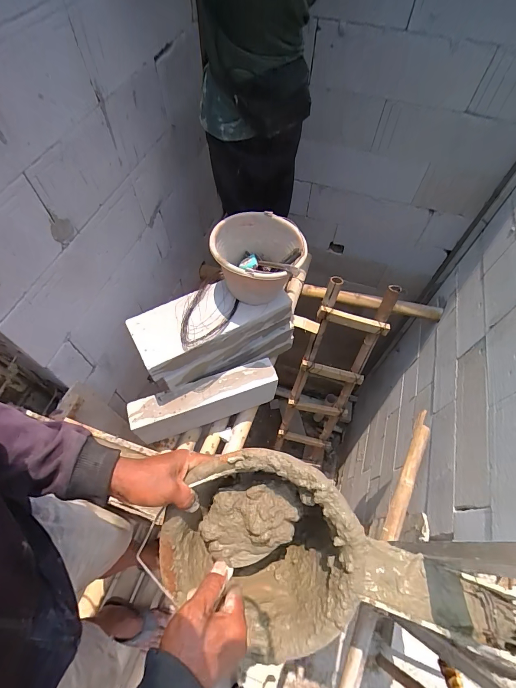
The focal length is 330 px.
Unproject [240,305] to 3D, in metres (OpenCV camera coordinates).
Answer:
(-0.059, -0.133, 1.149)

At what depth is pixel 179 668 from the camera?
0.295m

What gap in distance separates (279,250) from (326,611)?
99.8 cm

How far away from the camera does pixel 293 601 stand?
451mm

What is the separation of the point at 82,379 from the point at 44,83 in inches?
31.26

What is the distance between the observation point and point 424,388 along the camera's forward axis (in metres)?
1.697

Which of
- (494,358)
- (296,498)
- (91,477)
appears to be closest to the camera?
(91,477)

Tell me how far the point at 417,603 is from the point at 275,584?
39.9 centimetres

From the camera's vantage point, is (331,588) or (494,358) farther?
(494,358)

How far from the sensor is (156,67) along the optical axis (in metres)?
1.165

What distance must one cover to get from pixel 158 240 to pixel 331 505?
1.312m

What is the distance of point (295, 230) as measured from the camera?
3.513 feet

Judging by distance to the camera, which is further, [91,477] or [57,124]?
[57,124]

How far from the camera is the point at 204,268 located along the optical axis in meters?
1.956

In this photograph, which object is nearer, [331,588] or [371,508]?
[331,588]

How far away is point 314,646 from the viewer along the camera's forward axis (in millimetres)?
393

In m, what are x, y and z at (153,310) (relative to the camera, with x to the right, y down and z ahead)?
(-0.358, -0.113, 1.136)

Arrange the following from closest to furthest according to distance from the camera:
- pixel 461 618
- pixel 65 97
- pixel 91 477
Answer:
pixel 91 477 < pixel 461 618 < pixel 65 97

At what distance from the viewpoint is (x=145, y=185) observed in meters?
1.220

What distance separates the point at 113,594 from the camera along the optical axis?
1.045 m

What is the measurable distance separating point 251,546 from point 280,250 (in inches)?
36.81

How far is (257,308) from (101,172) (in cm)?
61.6

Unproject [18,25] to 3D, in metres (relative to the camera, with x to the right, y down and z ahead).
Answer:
(-0.439, -0.584, 0.609)
